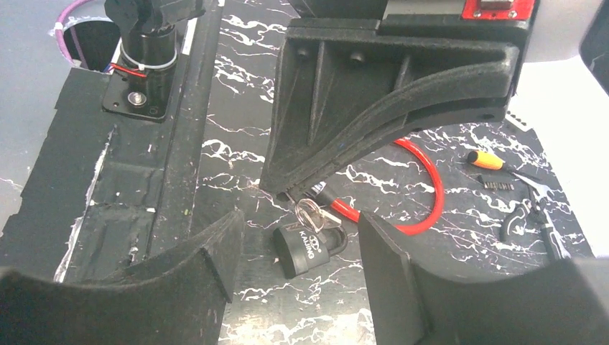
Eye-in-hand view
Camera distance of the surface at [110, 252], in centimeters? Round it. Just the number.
30
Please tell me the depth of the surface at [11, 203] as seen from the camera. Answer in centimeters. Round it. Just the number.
29
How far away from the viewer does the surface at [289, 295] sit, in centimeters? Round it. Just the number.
34
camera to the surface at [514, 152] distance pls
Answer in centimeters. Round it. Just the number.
63
